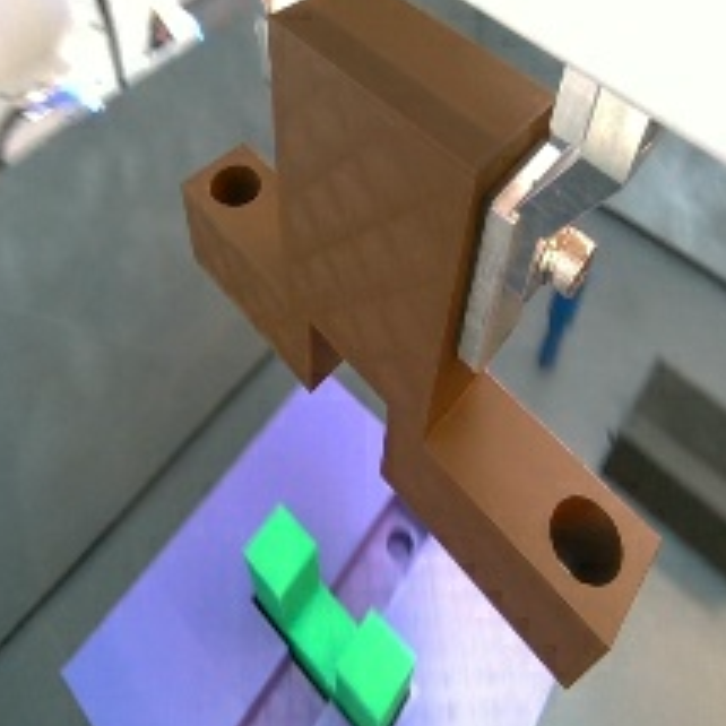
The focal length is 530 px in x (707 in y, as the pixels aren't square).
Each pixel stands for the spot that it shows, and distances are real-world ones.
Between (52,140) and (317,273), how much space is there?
324mm

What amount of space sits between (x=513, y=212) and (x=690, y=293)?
52.3 centimetres

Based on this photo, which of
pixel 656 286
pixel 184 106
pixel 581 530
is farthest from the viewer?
pixel 656 286

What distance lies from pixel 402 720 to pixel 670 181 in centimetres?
49.1

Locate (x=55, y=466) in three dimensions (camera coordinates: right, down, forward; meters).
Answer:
(-0.224, 0.057, 0.384)

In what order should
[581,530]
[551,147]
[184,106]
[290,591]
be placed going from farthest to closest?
[184,106] → [290,591] → [581,530] → [551,147]

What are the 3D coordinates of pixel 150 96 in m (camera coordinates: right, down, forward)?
(-0.173, -0.163, 0.426)

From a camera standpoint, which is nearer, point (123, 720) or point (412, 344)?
point (412, 344)

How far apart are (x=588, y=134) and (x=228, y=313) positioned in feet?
1.326

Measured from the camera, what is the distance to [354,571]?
36.8cm

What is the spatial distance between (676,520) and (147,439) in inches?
16.41

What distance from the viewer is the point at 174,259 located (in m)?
0.436

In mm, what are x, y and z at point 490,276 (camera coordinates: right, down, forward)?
(29, -15, 121)

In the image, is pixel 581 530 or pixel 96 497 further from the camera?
pixel 96 497

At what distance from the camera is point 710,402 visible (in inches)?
17.07

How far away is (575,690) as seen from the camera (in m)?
0.366

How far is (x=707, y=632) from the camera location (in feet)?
1.260

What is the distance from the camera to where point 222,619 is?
333mm

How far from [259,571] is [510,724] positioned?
159mm

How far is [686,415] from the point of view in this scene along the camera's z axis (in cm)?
44.3

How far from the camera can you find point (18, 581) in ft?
1.226

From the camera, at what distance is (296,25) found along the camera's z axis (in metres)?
0.128
